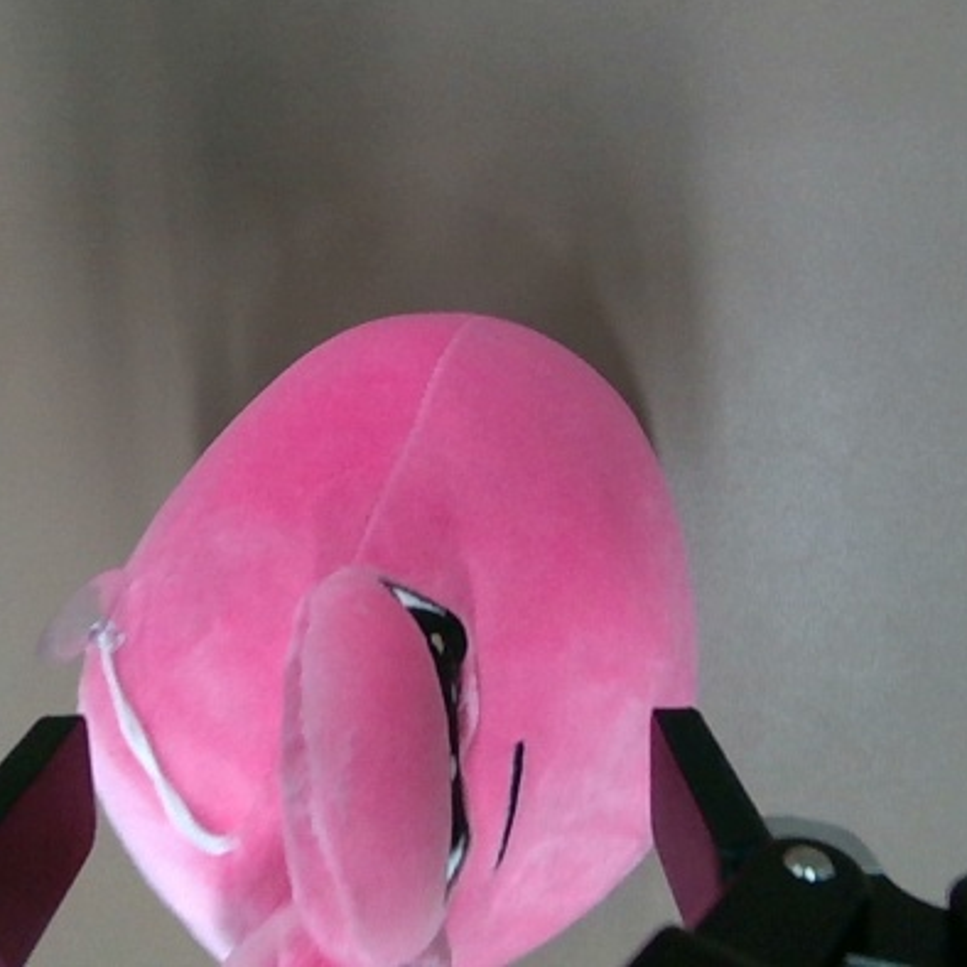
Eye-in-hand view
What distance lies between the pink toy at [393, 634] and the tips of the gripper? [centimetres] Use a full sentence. The pink toy at [393, 634] is located 1.9 cm from the end effector's fingertips.
